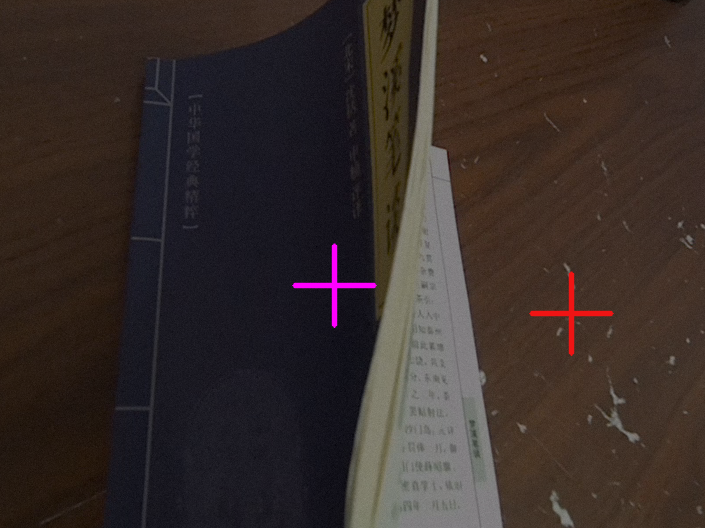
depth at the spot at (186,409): 16 centimeters
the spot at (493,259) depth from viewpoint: 25 centimeters
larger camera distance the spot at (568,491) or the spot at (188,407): the spot at (568,491)
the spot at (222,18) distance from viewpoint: 23 centimeters
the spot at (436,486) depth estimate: 20 centimeters
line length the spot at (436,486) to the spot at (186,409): 9 centimeters
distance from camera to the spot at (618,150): 34 centimeters
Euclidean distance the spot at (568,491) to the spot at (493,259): 9 centimeters
